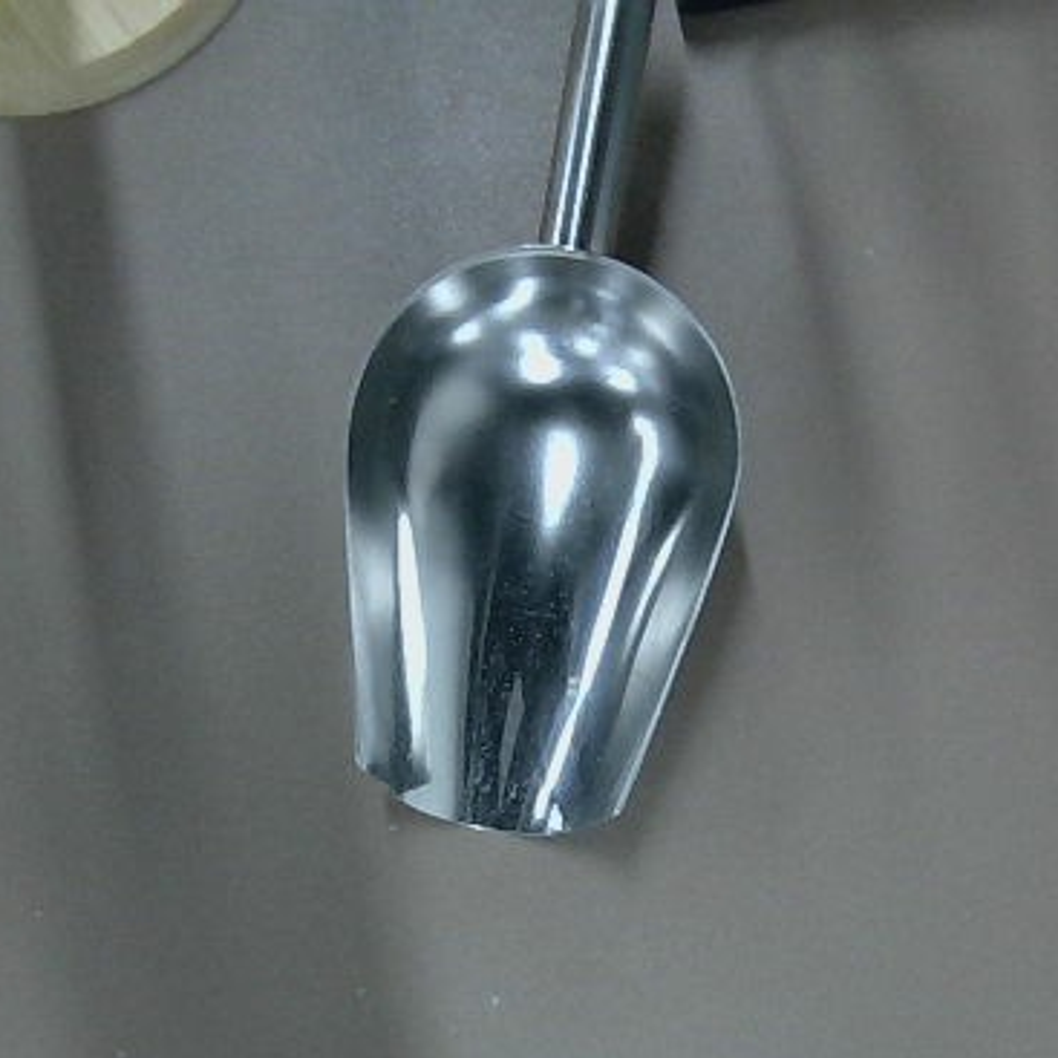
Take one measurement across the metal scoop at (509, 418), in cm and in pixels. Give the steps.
Actual size ≈ 9.3 cm
Opposite edges: (353, 418), (736, 418)
Size in pixels = 736 - 353 = 383 px
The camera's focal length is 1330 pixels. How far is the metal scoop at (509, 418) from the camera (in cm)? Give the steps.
Depth = focal length * actual size / size in pixels = 1330 * 9.3 / 383 = 32.3 cm
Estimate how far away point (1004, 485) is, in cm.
36.0
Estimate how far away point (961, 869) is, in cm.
35.5
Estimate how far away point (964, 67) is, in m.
0.365
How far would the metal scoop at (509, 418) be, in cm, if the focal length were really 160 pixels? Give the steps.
Depth = focal length * actual size / size in pixels = 160 * 9.3 / 383 = 3.9 cm
